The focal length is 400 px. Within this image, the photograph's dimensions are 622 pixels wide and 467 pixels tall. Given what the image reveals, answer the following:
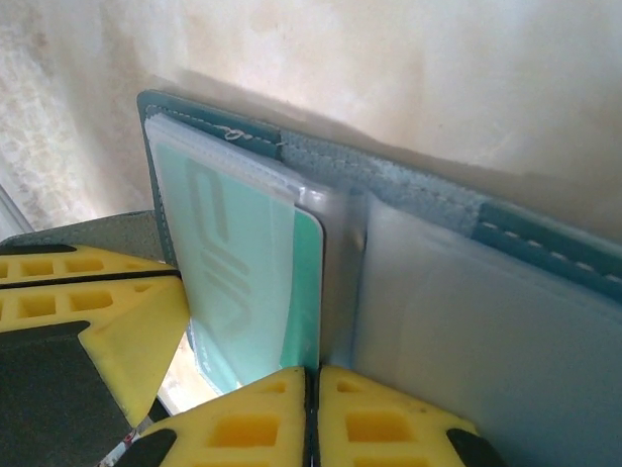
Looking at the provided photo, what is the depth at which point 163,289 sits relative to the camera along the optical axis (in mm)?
115

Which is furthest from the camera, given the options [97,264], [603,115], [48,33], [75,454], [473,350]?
[48,33]

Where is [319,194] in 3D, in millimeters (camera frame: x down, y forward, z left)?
(-6, 67, -1)

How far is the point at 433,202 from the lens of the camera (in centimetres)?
6.3

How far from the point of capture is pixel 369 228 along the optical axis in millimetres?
69

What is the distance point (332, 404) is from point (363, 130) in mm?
49

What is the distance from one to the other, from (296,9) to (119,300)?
83 millimetres

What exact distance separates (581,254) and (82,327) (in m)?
0.100

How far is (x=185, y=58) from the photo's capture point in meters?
0.098

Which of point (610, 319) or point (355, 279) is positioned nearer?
point (610, 319)

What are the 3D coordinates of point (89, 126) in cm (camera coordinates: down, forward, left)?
(-4.4, 16.2, 9.1)

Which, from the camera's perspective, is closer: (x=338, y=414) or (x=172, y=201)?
(x=338, y=414)

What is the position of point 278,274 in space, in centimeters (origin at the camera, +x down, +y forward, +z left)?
(0.8, 8.2, 0.7)

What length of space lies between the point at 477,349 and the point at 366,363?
2.4 cm

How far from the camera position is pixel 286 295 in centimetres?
8.3

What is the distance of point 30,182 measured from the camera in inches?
11.29

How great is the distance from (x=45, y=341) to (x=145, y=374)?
30mm

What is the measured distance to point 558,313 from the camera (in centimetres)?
5.5

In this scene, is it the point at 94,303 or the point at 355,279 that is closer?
the point at 355,279

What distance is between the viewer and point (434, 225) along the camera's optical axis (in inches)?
2.49

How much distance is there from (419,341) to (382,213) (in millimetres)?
24

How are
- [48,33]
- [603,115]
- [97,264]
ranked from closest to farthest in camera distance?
[603,115] < [97,264] < [48,33]

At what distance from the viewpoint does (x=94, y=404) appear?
0.098m
